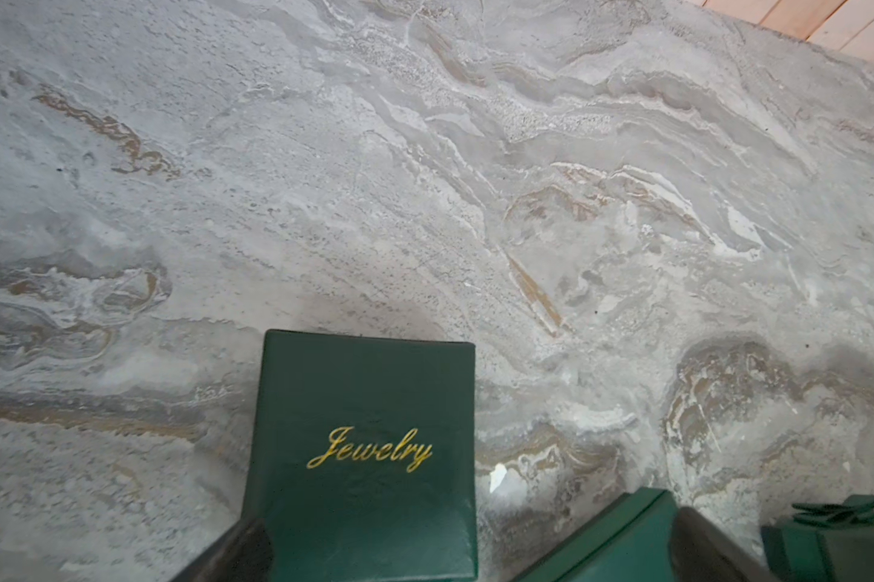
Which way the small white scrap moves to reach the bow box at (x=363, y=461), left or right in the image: left.
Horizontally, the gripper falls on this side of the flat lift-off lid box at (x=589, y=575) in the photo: left
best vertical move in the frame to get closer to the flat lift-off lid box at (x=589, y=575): down
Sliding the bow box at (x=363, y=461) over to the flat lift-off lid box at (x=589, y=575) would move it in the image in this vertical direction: down.
